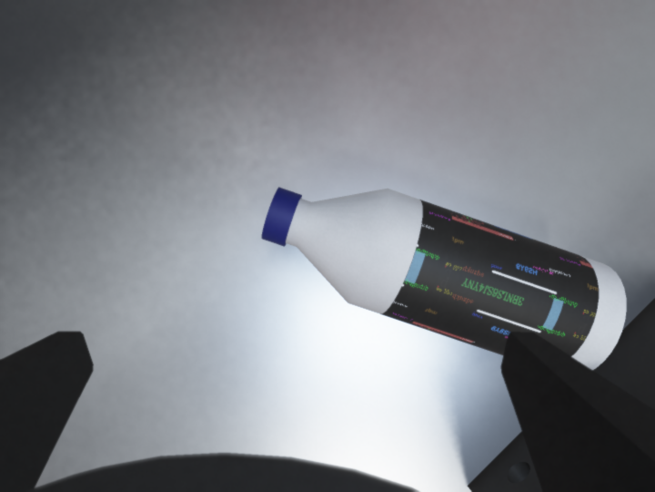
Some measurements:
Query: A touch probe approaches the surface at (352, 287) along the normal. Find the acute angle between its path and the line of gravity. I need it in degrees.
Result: 60
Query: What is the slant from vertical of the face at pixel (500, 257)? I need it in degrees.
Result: 72
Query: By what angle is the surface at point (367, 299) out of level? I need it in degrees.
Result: 61
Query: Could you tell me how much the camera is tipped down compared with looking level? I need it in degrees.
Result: 81
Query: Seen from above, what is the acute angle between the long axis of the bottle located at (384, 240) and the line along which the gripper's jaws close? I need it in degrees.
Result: 18
